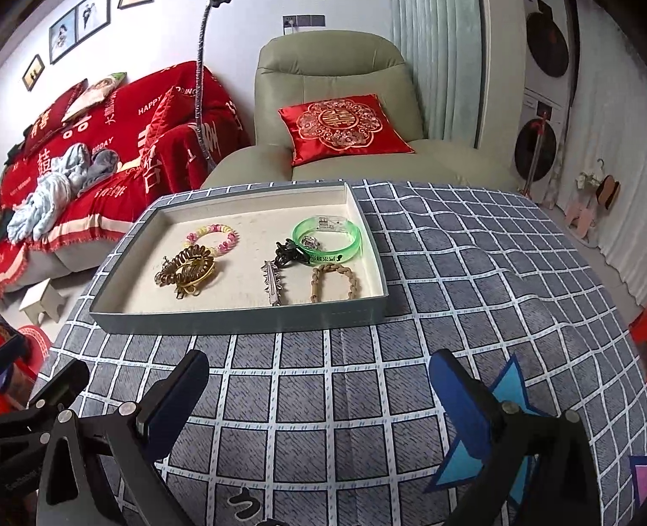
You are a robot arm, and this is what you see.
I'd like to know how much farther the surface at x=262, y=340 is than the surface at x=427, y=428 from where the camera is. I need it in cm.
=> 6.2cm
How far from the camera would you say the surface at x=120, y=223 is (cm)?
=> 80.1cm
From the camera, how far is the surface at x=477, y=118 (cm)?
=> 87.9cm
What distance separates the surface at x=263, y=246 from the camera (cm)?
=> 29.3cm
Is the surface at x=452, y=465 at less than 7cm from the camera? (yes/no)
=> no
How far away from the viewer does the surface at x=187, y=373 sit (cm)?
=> 8.3cm
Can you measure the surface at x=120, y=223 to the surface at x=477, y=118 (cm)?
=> 155.2cm
